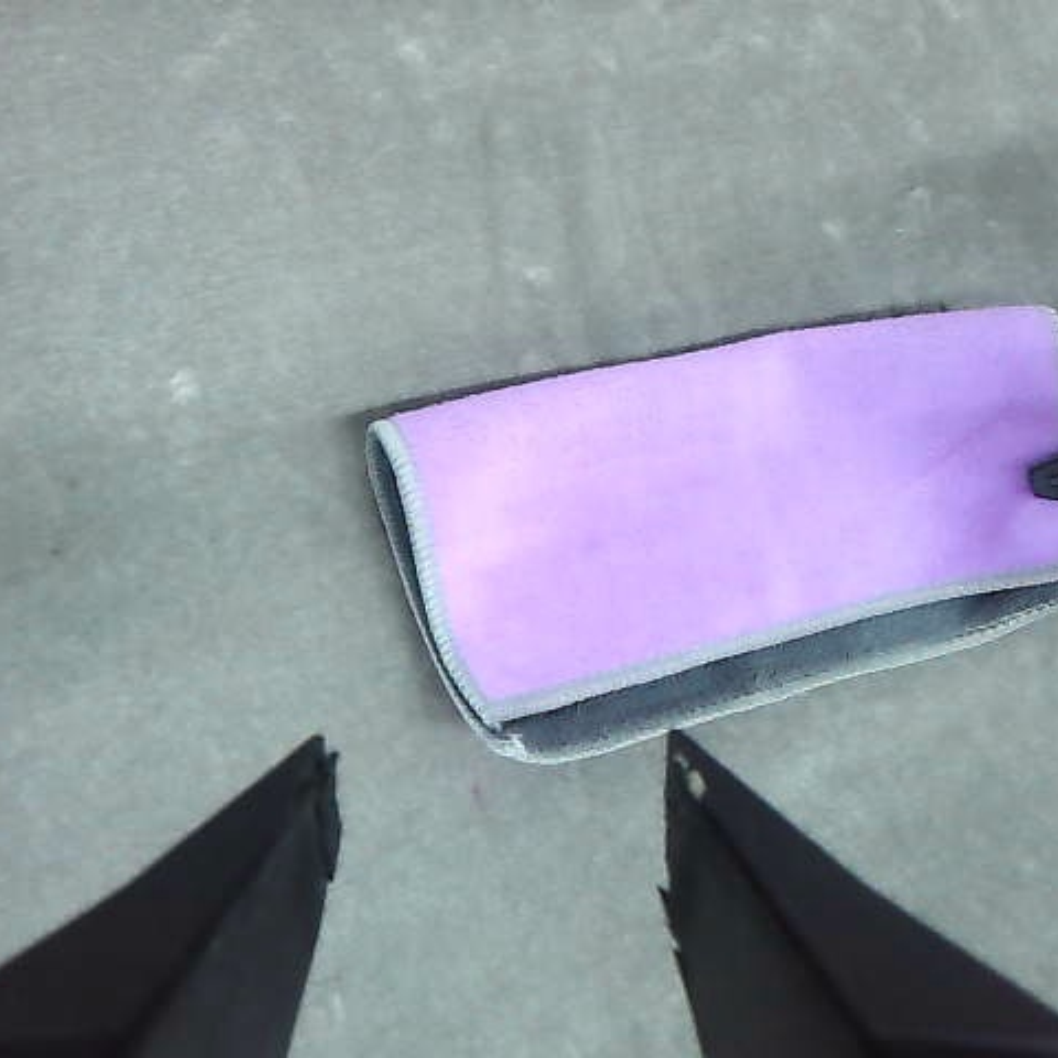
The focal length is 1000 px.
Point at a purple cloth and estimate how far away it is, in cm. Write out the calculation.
Position in the image: (629, 516)
Endpoints: (718, 350), (782, 627)
Span in the image = sqrt((782 - 718)^2 + (627 - 350)^2) = 284 px
Real span ≈ 9.8 cm
Distance = focal length * real span / span in the image = 1000 * 9.8 / 284 = 34.5 cm
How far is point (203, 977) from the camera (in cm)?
7.9
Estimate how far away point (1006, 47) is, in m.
0.447
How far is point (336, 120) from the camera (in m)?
0.339
